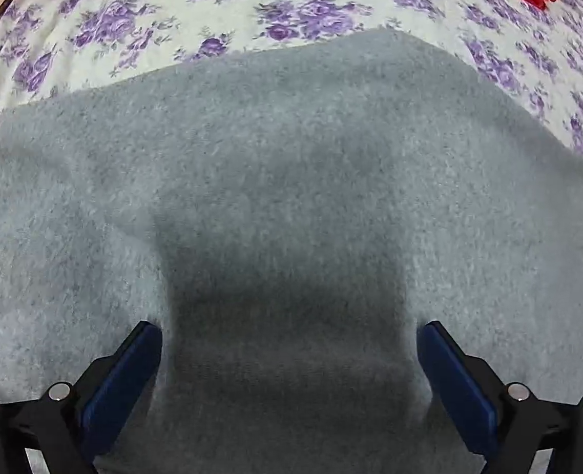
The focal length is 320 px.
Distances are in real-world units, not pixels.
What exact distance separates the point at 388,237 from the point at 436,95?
8.1 cm

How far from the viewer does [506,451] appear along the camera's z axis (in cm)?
4.2

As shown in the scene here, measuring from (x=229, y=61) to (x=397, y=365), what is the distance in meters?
0.15

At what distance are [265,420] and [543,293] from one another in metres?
0.14

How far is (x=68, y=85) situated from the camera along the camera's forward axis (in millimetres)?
156

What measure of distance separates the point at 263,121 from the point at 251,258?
5.7 cm

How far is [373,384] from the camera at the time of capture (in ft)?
0.33

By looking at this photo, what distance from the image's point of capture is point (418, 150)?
131mm

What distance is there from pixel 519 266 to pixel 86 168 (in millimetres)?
196

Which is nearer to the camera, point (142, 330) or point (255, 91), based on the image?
point (142, 330)

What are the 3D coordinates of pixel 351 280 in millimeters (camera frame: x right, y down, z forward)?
(21, 16, 111)

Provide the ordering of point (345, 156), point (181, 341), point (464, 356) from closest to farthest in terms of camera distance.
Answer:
point (464, 356) → point (181, 341) → point (345, 156)

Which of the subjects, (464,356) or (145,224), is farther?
(145,224)

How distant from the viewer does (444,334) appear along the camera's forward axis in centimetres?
9.3

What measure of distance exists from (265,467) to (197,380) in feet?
0.13

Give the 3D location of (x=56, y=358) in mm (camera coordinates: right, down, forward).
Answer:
(-85, 44, 84)

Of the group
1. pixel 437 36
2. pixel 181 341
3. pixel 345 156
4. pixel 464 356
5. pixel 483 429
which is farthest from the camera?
pixel 437 36

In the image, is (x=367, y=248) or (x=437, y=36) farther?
(x=437, y=36)

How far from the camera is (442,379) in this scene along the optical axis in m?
0.09

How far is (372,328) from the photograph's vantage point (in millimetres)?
107

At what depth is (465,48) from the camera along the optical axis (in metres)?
0.19

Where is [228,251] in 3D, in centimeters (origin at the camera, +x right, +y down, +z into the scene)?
(-2.2, 0.5, 10.8)

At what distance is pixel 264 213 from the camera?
11.4cm
